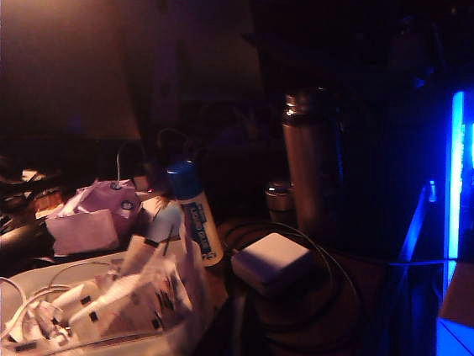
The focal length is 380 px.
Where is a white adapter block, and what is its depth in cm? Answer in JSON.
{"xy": [271, 261], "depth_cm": 47.2}
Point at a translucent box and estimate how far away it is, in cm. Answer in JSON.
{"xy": [100, 335], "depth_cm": 33.2}
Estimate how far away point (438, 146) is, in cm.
73.2
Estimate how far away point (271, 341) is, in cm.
39.2
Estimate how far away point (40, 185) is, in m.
0.87
